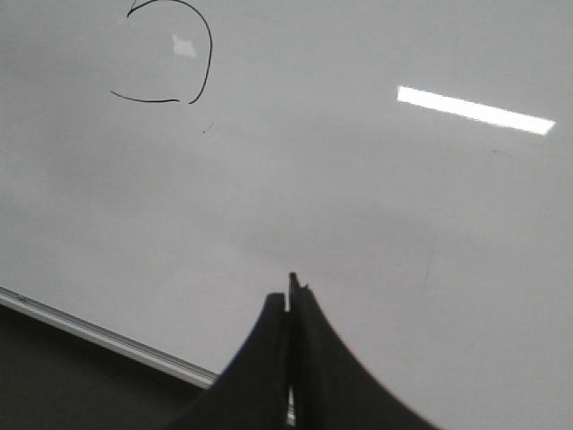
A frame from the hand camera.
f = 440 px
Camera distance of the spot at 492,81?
29.8 cm.
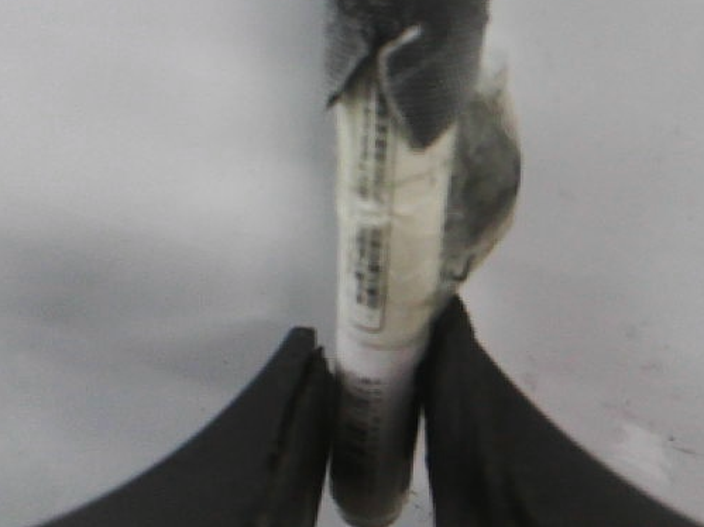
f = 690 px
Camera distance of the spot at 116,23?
12.2 cm.
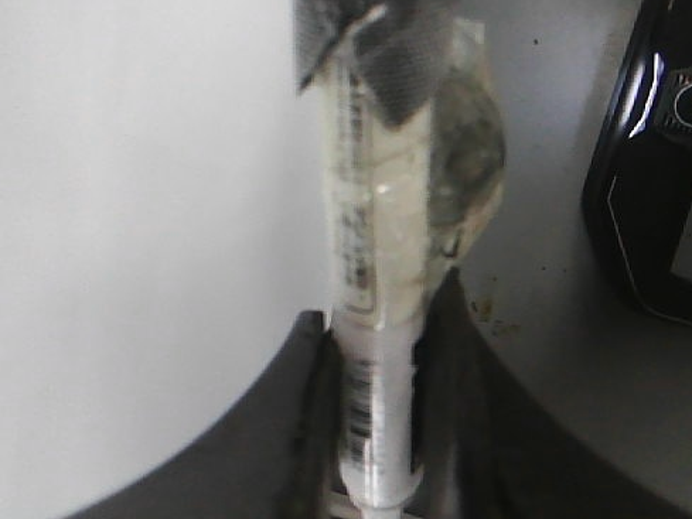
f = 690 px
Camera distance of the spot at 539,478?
7.3 cm.
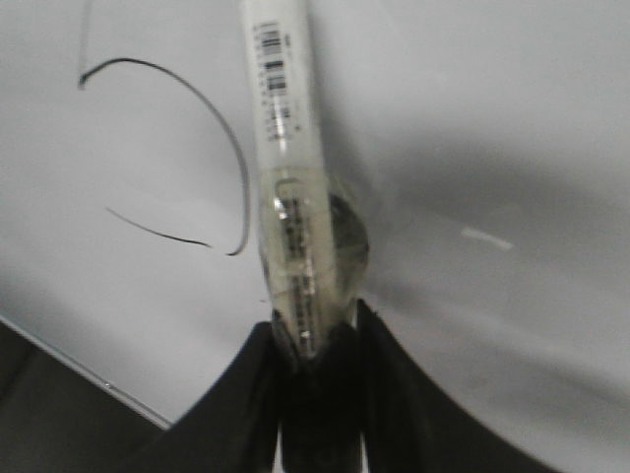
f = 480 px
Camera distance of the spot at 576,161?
11.0 cm.
